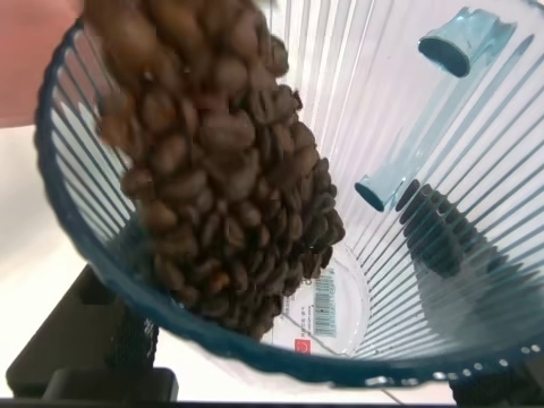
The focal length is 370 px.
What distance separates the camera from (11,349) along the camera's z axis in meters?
0.26

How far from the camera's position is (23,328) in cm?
26.1

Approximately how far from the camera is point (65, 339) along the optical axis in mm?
69

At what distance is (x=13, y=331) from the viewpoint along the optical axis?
10.09 inches

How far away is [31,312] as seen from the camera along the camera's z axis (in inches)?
10.21
